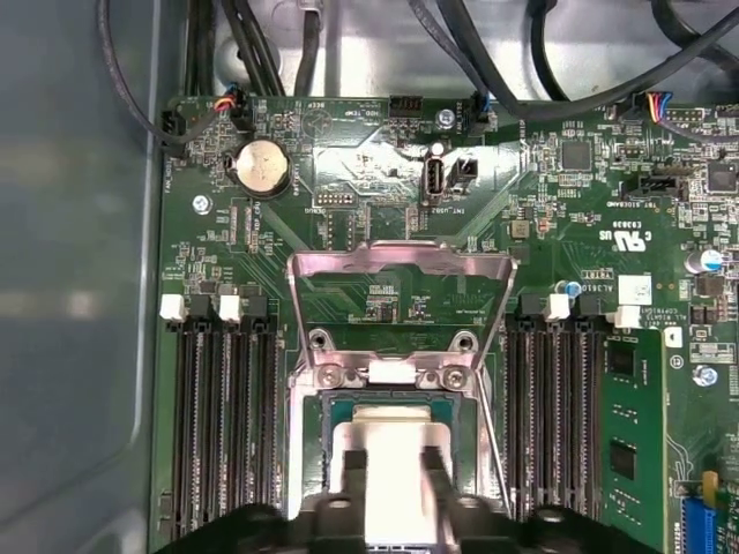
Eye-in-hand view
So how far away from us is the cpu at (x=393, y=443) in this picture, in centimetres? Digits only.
15.0

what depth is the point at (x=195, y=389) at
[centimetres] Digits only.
17.1

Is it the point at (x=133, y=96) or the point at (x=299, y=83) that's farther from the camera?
point at (x=299, y=83)

